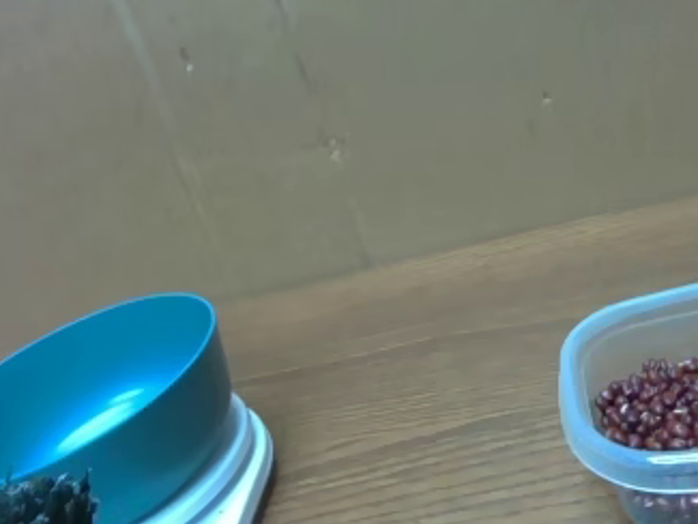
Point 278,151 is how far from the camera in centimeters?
About 63.7 centimetres
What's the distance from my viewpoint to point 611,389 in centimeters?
About 31.8 centimetres
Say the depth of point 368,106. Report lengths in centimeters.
About 60.1 centimetres
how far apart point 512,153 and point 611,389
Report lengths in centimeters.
About 31.3 centimetres
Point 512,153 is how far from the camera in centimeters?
About 58.9 centimetres
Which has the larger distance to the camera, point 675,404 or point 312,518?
Point 312,518
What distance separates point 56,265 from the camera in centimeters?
About 74.2 centimetres
